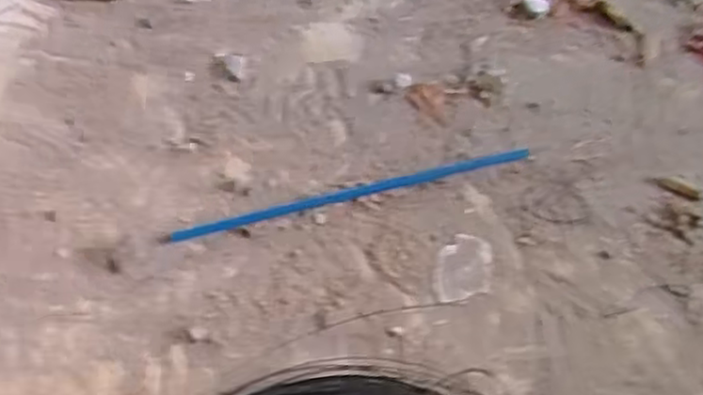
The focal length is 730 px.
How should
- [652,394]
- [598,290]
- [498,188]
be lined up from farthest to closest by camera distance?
[498,188] → [598,290] → [652,394]

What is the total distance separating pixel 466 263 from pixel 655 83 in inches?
9.40

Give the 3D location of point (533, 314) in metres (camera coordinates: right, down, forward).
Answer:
(0.116, 0.075, 0.465)

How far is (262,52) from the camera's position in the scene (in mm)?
619

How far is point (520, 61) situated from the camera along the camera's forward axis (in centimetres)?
60.6

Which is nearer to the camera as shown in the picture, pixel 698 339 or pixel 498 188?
pixel 698 339

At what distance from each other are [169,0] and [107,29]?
0.062 meters

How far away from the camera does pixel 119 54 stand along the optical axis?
0.621m

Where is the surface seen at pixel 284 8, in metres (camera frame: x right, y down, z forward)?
(-0.060, -0.171, 0.660)

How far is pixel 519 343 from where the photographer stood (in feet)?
1.480

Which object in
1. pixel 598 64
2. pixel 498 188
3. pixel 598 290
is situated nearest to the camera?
pixel 598 290

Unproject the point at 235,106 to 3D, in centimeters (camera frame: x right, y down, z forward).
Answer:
(-9.3, -7.3, 58.4)

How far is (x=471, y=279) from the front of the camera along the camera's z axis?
18.88 inches

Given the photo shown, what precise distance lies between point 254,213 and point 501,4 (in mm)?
302

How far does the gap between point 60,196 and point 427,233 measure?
0.266 m

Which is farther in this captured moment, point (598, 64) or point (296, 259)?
point (598, 64)

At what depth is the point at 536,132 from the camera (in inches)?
21.85

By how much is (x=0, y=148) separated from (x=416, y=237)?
0.322 meters

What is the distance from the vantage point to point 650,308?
1.524 feet

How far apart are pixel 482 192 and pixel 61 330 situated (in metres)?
0.298

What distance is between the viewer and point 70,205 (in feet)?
1.717

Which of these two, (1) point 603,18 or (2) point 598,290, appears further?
(1) point 603,18

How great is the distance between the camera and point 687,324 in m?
0.457
